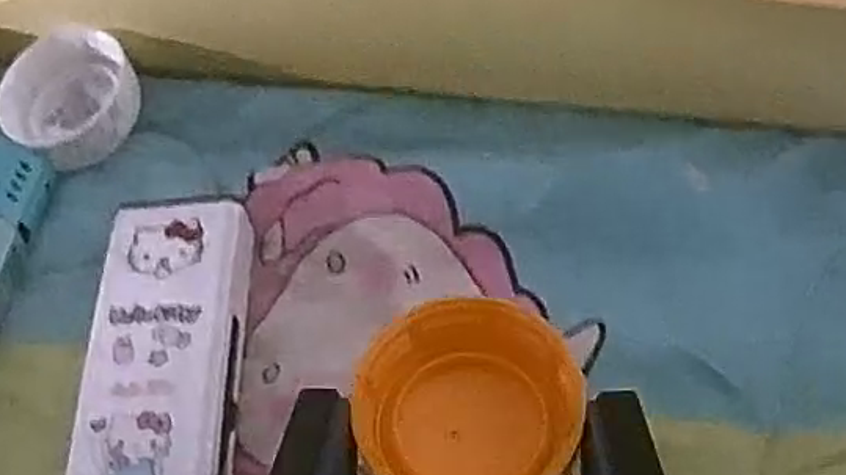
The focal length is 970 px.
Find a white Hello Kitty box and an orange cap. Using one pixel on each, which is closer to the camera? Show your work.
White Hello Kitty box: at (157, 395), depth ≈ 14.3 cm
Orange cap: at (471, 428), depth ≈ 12.1 cm
Comparison: 12.1 < 14.3
Answer: orange cap
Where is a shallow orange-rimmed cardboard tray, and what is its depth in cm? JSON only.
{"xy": [493, 50], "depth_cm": 18.1}
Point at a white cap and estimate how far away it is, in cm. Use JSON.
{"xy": [68, 93], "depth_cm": 19.1}
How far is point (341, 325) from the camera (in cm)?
16.1
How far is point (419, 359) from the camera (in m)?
0.126
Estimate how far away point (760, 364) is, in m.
0.151
